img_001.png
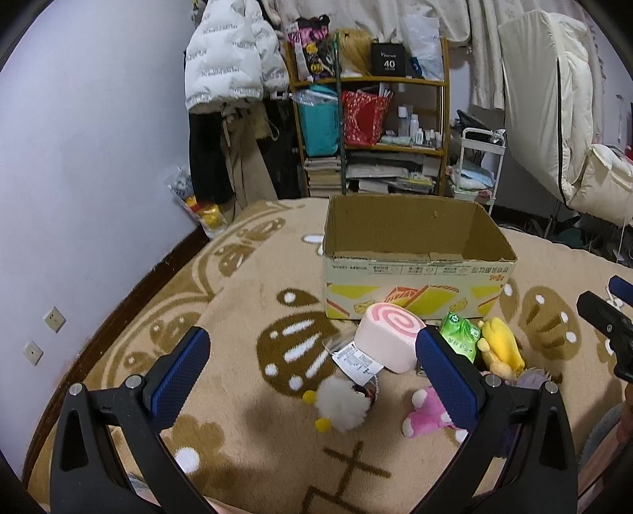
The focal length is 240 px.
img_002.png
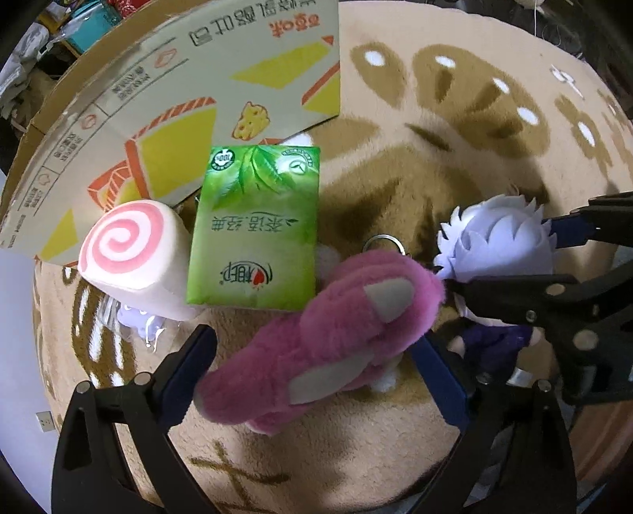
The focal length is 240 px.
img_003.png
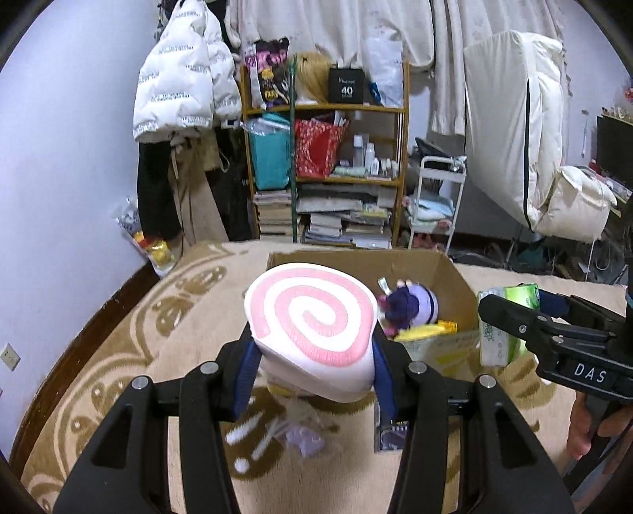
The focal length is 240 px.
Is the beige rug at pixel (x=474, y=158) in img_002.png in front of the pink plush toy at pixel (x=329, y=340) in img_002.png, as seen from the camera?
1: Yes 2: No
2
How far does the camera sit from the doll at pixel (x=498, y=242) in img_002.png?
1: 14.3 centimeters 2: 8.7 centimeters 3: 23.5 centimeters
2
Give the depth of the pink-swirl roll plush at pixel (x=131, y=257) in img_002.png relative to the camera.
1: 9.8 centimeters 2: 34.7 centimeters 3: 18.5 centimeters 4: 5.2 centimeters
1
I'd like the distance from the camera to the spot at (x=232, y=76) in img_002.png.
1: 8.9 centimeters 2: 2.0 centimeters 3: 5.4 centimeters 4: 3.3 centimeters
1
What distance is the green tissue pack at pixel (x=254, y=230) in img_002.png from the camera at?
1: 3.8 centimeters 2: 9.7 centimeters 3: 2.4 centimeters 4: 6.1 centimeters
2
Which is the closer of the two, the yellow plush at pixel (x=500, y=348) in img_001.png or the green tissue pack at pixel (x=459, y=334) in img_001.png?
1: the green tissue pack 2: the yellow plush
2
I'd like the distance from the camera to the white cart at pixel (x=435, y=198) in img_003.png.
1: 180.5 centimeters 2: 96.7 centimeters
2
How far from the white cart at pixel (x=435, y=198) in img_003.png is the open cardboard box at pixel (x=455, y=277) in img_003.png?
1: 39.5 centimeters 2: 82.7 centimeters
2
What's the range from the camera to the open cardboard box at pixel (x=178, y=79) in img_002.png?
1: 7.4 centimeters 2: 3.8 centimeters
1
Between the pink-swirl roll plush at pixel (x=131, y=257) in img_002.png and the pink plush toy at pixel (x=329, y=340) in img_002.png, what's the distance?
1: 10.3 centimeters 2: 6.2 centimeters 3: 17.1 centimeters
1
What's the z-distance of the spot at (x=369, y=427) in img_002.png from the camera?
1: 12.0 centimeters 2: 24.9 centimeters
1
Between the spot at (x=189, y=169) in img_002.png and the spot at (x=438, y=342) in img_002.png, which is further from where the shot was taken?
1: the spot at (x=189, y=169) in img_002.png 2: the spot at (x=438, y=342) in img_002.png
1
